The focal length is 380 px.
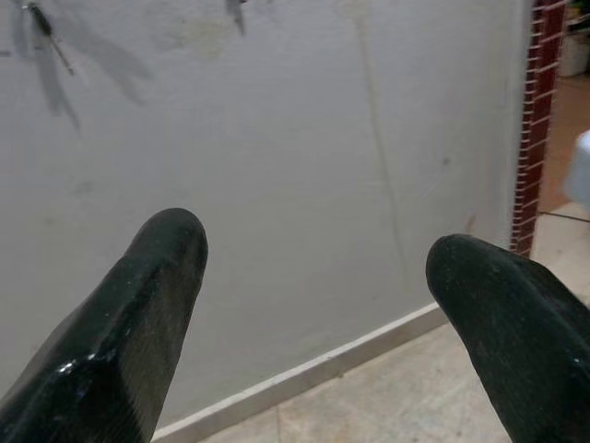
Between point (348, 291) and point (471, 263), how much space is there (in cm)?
76.2

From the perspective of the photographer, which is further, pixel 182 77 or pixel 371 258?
pixel 371 258

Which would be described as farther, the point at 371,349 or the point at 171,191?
the point at 371,349

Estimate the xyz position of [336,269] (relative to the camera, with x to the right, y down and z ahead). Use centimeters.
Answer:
(8.5, 10.0, 79.0)

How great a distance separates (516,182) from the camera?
2.697 ft

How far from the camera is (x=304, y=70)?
57.0 cm

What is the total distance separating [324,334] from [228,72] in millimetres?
605

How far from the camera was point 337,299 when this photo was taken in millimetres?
830

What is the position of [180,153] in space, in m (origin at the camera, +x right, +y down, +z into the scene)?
(-0.175, -0.102, 0.568)

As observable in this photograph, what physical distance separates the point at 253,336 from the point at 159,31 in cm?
59.4

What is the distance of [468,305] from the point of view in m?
0.087

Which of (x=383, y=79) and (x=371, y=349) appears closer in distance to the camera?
(x=383, y=79)

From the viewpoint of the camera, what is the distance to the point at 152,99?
52.0cm

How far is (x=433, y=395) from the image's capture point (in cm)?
85.1

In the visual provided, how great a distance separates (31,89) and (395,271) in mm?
727

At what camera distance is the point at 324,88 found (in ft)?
1.946

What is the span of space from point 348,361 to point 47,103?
0.806 meters

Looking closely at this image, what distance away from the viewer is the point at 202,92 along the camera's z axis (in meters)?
0.538

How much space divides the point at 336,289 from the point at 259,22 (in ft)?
1.752

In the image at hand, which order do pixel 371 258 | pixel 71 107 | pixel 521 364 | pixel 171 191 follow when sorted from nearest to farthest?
1. pixel 521 364
2. pixel 71 107
3. pixel 171 191
4. pixel 371 258

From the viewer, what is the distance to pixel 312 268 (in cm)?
76.9

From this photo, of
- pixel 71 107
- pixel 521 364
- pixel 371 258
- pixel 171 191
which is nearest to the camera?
pixel 521 364

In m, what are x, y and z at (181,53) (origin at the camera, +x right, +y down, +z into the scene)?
(-0.155, -0.226, 0.506)
